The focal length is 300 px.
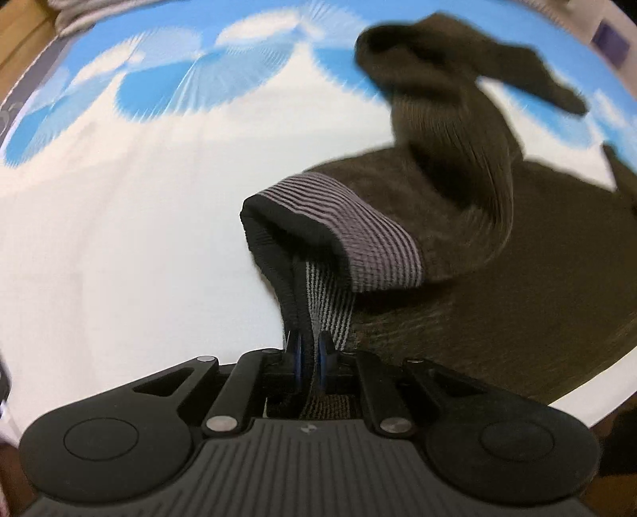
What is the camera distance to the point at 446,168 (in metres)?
0.201

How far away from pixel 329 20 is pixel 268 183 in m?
0.365

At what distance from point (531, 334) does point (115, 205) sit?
38.9 centimetres

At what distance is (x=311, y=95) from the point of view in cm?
28.6

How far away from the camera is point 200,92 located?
0.960 feet

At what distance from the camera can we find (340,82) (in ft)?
0.969

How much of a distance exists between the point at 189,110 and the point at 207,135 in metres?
0.057

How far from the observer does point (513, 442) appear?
45 millimetres

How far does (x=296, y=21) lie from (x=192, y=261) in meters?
0.431

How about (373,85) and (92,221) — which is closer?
(92,221)

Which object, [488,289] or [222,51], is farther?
[222,51]

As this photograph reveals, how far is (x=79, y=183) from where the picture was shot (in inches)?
9.88

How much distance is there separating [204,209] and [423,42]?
0.352 meters

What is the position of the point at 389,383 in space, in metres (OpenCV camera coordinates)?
(0.023, 0.035, 0.080)

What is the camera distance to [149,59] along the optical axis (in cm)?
33.7

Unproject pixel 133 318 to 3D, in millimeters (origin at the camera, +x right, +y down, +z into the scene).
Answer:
(-142, 41, 203)

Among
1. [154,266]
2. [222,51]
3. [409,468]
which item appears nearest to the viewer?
[409,468]

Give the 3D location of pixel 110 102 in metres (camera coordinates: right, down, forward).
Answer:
(-0.286, -0.234, 0.300)

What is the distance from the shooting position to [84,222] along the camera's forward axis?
234 mm

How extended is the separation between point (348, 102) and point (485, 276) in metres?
0.222

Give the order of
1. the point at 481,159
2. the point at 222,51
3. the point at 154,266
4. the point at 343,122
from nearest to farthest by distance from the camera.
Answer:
1. the point at 481,159
2. the point at 154,266
3. the point at 343,122
4. the point at 222,51

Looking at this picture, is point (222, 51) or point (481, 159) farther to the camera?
point (222, 51)

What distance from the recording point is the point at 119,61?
0.349m
